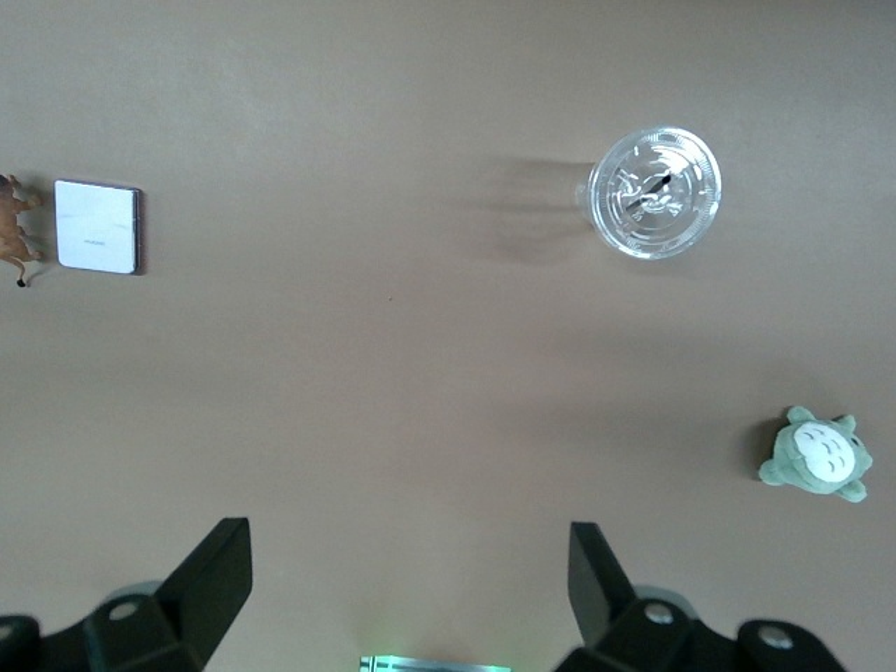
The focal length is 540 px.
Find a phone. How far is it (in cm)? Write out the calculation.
Location: (98, 228)
Opposite edges: (95, 271), (98, 183)
Size in the image = √((98 - 95)² + (271 - 183)²) = 88 px
Actual size ≈ 8.7 cm
Depth = focal length · actual size / size in the image = 540 · 8.7 / 88 = 53.4 cm
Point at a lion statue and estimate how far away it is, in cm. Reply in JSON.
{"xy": [17, 242], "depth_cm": 53.0}
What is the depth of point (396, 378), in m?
0.592
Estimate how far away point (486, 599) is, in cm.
66.0
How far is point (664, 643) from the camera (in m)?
0.096
